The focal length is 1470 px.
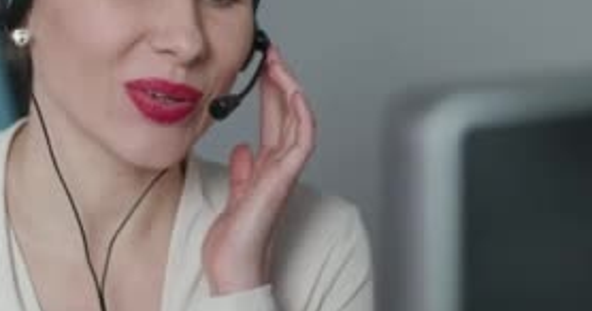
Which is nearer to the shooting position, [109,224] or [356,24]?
[109,224]

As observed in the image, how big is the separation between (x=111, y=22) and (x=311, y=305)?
33 centimetres

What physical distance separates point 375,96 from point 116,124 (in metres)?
1.02

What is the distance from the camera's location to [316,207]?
1.41m

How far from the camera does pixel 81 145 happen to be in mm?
1303

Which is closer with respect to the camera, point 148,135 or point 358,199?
point 148,135

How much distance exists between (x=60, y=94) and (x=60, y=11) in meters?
0.07

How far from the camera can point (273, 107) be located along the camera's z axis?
136 cm

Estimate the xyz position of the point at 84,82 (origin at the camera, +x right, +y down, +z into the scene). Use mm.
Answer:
(-182, -63, 1253)

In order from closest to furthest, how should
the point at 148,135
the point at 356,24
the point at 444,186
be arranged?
the point at 444,186 < the point at 148,135 < the point at 356,24

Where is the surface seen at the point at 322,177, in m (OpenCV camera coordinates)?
(0.04, 0.04, 2.34)

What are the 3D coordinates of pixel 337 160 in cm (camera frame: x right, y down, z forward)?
(6, 1, 231)

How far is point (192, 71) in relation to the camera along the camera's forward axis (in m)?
1.24

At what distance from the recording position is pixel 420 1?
2146 mm

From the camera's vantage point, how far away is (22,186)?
135 centimetres

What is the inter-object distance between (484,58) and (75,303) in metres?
0.92

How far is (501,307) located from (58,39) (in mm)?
787

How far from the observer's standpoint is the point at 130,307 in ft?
4.39

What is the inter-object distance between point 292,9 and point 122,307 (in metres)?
1.07

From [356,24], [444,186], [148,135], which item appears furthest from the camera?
[356,24]

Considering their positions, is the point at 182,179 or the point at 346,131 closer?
the point at 182,179

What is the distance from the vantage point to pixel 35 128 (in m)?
1.35

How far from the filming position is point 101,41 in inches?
48.3
